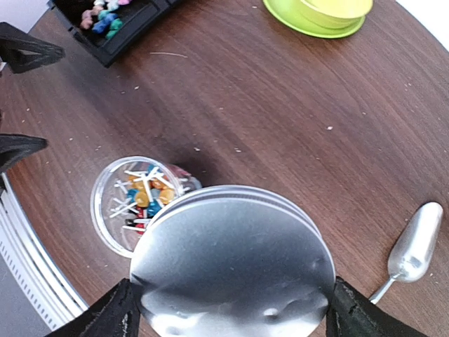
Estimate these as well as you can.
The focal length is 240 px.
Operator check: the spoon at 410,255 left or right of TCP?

right

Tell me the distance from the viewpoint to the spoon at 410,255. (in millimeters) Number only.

213

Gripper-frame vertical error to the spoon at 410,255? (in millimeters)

down: 96

